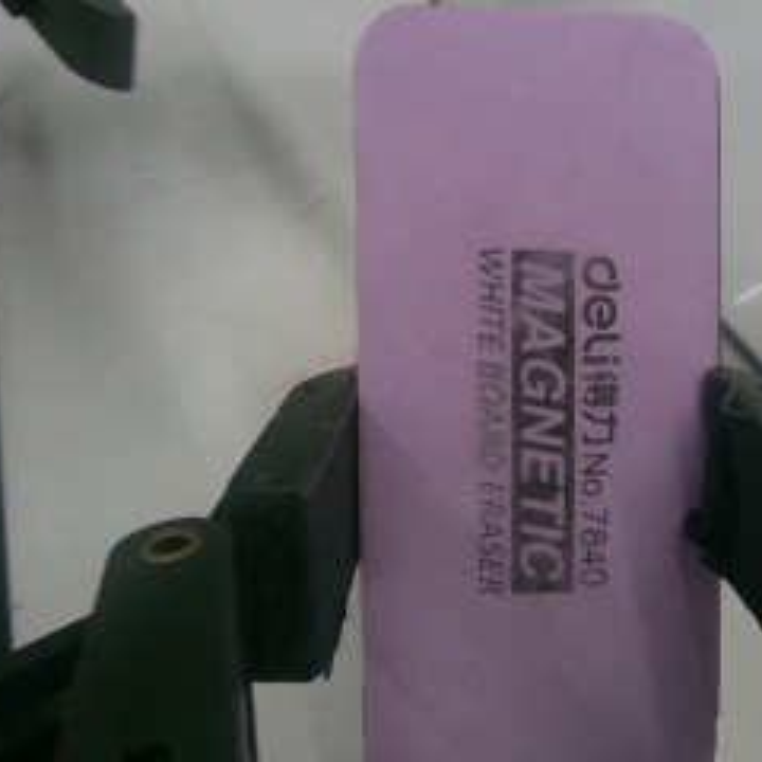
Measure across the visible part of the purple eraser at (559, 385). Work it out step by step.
Actual size ≈ 4.6 cm
Endpoints: (360, 385), (696, 385)
Size in pixels = 696 − 360 = 336 px
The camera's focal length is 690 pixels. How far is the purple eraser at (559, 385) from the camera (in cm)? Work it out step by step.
Distance = focal length × actual size ÷ size in pixels = 690 × 4.6 ÷ 336 = 9.4 cm
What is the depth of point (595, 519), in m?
0.095
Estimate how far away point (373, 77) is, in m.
0.091
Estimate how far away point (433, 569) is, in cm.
9.4
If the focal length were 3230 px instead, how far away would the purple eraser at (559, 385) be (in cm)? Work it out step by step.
Distance = focal length × actual size ÷ size in pixels = 3230 × 4.6 ÷ 336 = 44.2 cm
